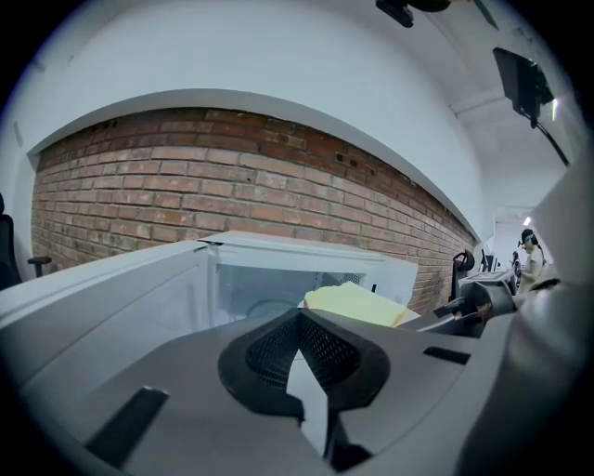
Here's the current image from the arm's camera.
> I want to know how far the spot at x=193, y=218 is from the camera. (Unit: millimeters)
about 417 mm
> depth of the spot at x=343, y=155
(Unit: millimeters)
about 551 mm
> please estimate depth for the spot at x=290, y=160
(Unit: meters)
about 0.491 m
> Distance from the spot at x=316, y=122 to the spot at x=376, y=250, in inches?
about 24.8 in
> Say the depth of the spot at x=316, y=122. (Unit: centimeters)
about 41.7 cm
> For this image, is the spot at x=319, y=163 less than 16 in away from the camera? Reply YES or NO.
NO
